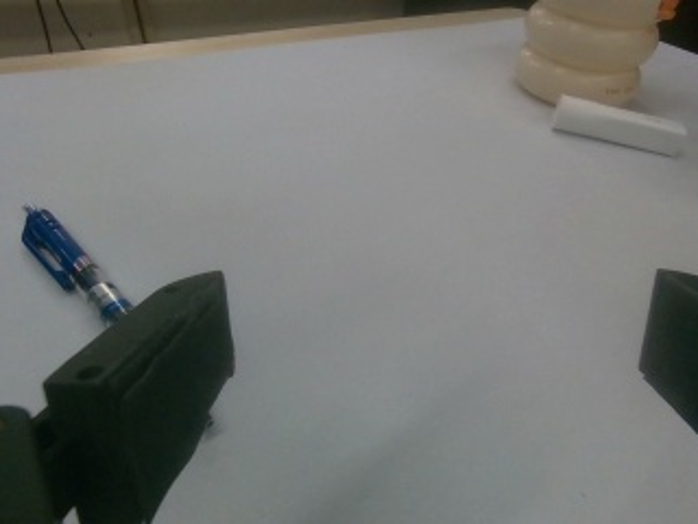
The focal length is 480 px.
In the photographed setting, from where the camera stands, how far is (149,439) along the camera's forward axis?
0.068m

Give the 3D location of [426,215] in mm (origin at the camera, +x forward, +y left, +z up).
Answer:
(253, -42, 25)

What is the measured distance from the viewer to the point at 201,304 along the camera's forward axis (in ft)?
0.273

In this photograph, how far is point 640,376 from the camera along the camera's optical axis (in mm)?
179

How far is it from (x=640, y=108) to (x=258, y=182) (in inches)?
12.95

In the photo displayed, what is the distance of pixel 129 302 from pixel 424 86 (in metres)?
0.290

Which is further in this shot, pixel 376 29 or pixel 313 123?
pixel 376 29

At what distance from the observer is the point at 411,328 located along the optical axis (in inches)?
7.67

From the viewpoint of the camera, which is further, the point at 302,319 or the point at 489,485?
the point at 302,319

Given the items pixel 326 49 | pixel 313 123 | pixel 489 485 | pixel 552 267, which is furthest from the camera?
pixel 326 49

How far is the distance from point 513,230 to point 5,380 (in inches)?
8.90

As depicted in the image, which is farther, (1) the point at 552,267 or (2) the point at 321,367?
(1) the point at 552,267

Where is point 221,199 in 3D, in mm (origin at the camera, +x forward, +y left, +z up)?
(255, 66, 33)

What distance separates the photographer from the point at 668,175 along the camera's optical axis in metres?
0.299

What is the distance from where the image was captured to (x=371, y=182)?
274 millimetres

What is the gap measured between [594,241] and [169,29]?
4.922ft

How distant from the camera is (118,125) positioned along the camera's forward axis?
0.308m

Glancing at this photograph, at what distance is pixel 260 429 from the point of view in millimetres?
161

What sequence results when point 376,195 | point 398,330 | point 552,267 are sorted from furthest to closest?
1. point 376,195
2. point 552,267
3. point 398,330

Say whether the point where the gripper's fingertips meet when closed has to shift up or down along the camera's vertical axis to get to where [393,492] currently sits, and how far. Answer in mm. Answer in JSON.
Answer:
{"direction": "down", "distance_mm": 64}

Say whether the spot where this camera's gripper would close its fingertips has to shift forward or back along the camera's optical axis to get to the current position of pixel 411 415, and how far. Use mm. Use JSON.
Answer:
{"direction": "forward", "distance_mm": 53}

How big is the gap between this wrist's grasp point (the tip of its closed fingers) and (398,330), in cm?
8.4

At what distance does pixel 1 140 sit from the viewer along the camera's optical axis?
286 mm

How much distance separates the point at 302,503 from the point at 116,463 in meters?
0.094

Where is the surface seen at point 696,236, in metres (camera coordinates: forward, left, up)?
(0.250, -0.197, 0.014)

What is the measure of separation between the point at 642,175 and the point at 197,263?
27.9 cm

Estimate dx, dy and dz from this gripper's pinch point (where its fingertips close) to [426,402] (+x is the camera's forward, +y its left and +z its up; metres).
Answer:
(0.057, -0.008, -0.043)
